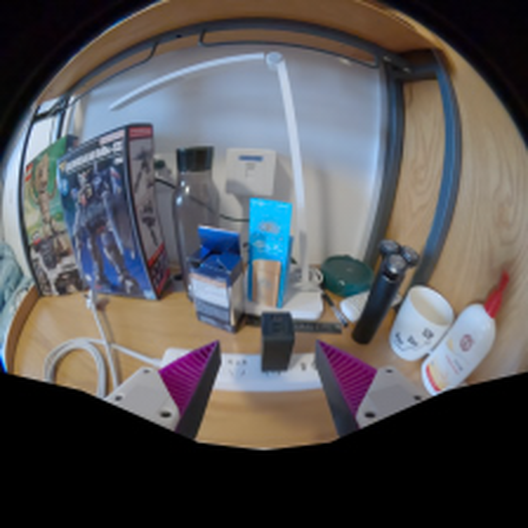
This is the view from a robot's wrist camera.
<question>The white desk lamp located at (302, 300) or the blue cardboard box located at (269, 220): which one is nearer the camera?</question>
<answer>the blue cardboard box</answer>
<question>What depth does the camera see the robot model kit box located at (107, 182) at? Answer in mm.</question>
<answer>~211 millimeters</answer>
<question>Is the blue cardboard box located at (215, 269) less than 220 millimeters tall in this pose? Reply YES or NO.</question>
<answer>YES</answer>
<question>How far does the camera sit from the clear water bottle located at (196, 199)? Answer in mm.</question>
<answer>~260 millimeters</answer>
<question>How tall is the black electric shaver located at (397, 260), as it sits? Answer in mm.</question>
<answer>~159 millimeters</answer>
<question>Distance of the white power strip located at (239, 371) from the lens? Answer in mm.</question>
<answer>~216 millimeters</answer>
